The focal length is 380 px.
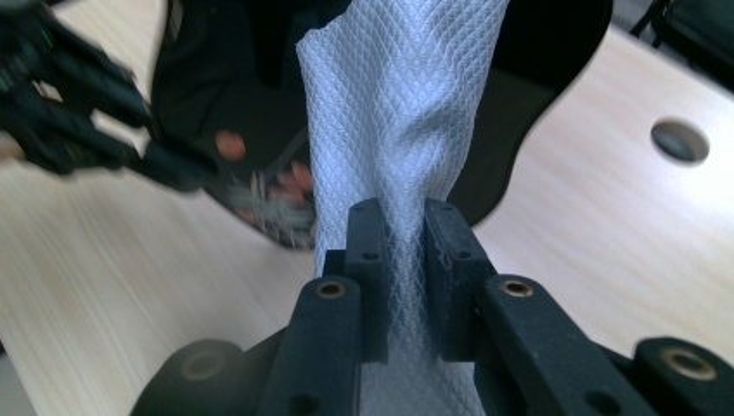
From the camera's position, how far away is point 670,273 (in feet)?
0.95

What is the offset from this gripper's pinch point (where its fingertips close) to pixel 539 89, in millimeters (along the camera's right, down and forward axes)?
(62, -55, 40)

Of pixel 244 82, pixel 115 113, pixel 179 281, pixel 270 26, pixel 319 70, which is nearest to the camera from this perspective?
pixel 319 70

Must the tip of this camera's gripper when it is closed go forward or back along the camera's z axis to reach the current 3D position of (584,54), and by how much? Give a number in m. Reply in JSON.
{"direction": "forward", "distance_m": 0.026}

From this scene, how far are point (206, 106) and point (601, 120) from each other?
34.4 cm

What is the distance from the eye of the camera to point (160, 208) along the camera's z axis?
30.9 cm

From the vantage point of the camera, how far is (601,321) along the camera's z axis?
27.3 cm

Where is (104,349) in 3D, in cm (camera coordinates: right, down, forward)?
(-18.4, 10.0, 26.2)

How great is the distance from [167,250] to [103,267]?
0.05 metres

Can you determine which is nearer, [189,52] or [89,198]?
[189,52]

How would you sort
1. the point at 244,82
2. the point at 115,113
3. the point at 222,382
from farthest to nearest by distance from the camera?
1. the point at 115,113
2. the point at 244,82
3. the point at 222,382

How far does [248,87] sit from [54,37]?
0.11 metres

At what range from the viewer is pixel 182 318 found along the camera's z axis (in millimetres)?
272

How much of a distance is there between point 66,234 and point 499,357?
1.152 ft

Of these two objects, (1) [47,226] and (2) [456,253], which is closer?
(2) [456,253]

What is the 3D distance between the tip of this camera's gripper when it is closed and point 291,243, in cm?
18.6

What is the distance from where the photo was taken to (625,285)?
0.28 m

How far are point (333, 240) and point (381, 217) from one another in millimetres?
19

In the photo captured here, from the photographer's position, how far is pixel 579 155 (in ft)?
1.09

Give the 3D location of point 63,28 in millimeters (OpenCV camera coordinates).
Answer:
(-153, -90, 189)

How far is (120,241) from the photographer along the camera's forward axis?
29.6 cm

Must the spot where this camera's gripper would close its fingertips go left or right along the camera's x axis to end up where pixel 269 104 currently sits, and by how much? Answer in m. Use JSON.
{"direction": "left", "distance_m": 0.053}

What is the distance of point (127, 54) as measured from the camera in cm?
38.1

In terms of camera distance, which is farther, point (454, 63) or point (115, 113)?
point (115, 113)

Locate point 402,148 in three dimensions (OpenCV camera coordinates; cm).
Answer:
(0.9, -1.4, 9.0)

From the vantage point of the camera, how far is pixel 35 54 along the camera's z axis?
172 mm

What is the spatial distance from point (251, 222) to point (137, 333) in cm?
11.5
